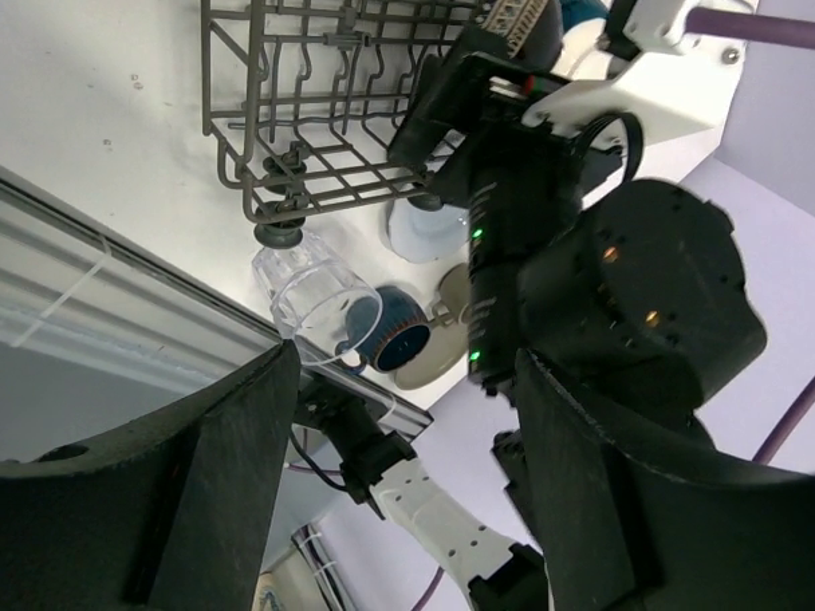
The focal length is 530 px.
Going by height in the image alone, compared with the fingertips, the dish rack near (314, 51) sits higher.
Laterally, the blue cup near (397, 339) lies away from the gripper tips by 0.03 m to the left.
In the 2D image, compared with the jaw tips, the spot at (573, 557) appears lower.
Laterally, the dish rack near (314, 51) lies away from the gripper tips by 0.07 m to the left.
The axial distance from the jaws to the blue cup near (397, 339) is 0.25 m.
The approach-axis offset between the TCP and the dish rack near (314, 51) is 0.26 m.
